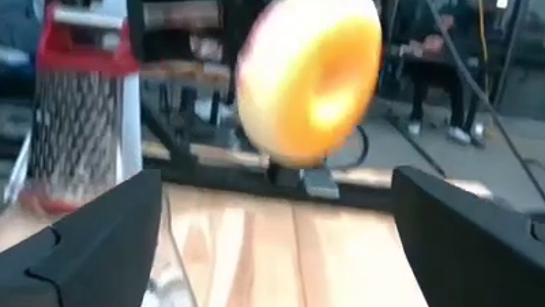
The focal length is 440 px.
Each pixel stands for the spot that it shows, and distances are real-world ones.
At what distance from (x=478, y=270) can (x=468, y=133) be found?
4607 mm

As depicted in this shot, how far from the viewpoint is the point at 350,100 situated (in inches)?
8.00

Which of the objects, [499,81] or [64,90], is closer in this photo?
[64,90]

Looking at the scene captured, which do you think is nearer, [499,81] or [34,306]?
[34,306]

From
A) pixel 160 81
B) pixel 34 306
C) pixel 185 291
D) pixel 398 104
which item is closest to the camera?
pixel 34 306

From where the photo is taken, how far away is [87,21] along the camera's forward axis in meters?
0.507

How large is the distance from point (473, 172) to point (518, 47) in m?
2.010

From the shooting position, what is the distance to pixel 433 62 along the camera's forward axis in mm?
3968

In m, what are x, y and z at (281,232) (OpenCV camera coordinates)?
(0.011, 0.105, 0.606)

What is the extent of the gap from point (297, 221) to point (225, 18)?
42.1 centimetres

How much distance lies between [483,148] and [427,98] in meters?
0.675

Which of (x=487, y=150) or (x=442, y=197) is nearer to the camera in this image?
(x=442, y=197)

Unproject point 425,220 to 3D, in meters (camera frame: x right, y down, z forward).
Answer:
(0.031, 0.013, 0.094)

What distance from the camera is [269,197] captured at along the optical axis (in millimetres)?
699

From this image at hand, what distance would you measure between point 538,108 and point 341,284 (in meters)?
5.228

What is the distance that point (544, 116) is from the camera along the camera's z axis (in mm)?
4922

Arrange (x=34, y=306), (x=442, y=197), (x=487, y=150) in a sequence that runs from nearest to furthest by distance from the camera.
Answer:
(x=34, y=306)
(x=442, y=197)
(x=487, y=150)

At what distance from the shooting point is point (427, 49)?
395.2 centimetres

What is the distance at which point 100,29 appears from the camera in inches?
20.03

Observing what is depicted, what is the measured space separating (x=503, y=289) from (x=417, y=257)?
2.6 cm

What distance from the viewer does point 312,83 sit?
0.608ft

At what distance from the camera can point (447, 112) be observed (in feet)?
14.636

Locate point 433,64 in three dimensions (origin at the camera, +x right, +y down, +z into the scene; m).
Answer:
(1.439, -0.797, 3.989)
